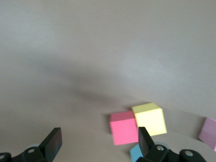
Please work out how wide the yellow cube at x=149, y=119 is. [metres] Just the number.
0.064
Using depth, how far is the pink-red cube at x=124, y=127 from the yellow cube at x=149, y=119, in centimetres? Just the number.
6.3
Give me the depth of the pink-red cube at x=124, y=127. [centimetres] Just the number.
31.1
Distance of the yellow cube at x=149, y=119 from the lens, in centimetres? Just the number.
30.4
